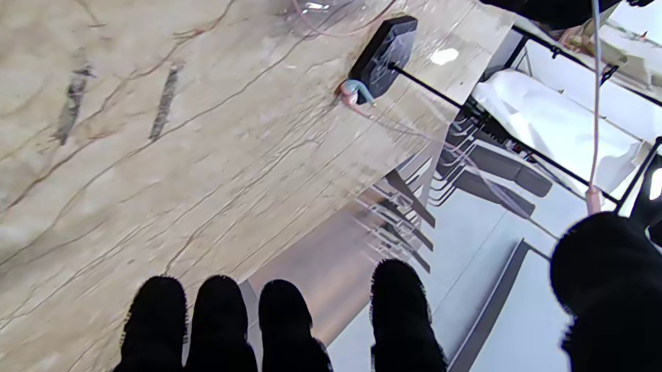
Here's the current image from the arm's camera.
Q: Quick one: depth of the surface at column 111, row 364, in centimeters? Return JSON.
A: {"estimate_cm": 38.5}
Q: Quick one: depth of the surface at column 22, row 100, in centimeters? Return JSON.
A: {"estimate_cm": 16.7}
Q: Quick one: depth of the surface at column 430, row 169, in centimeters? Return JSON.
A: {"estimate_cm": 109.4}
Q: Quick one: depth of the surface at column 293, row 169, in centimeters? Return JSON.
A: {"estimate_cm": 43.8}
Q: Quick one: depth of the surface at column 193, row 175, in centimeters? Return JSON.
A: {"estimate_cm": 30.0}
